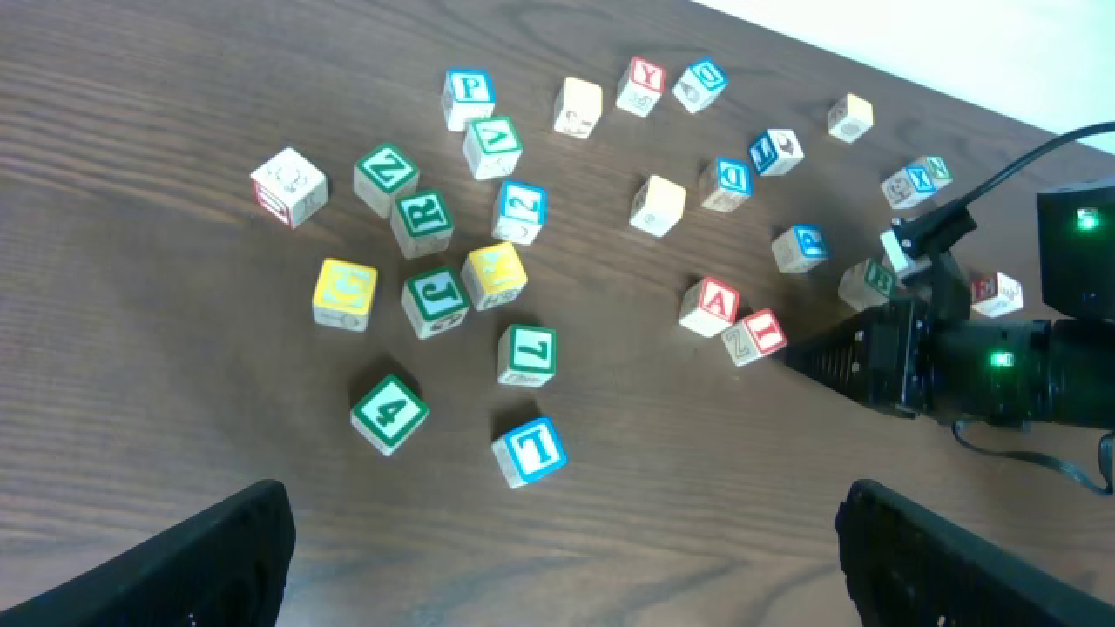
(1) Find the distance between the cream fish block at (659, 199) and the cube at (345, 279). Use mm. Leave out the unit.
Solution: 230
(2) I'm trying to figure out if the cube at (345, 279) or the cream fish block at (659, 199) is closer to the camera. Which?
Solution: cube
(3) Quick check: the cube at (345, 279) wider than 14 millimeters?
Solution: Yes.
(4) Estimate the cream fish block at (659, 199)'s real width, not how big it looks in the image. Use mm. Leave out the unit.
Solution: 36
